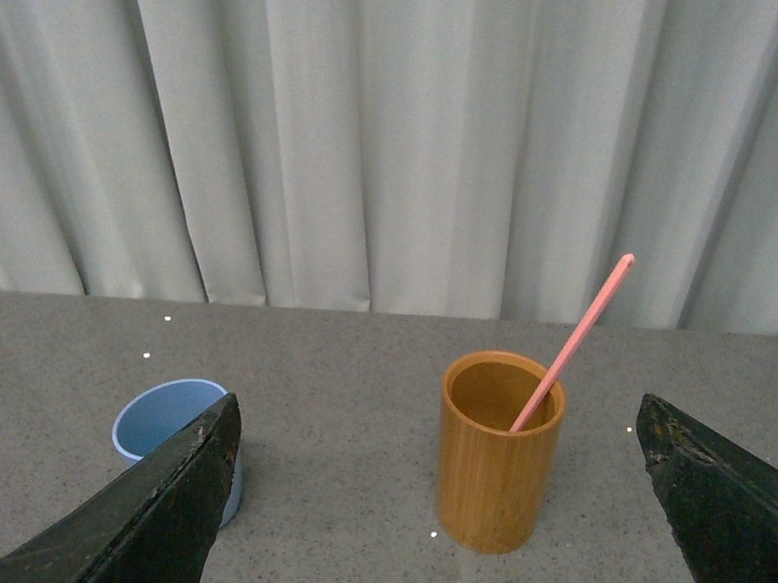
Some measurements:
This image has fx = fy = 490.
From fingertips to the cup at (492, 468), what's the distance? Tell me briefly. Answer: Roughly 9.3 inches.
